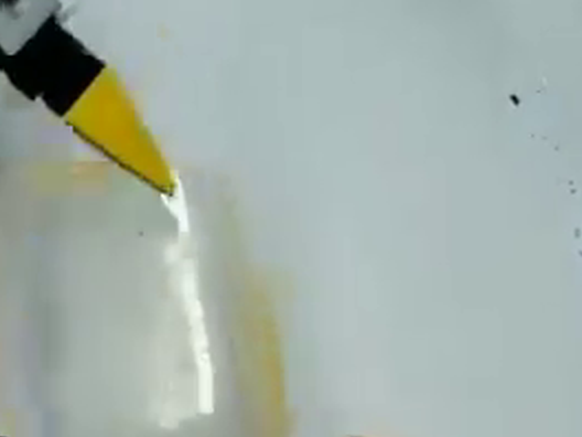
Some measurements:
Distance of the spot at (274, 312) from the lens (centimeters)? Depth: 24 cm.
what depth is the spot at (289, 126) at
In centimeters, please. About 29 cm from the camera.
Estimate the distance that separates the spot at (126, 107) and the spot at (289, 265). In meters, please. 0.14 m
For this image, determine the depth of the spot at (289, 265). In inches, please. About 10 in from the camera.
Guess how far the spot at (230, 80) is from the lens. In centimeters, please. 30 cm.
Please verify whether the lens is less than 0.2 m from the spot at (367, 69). Nope
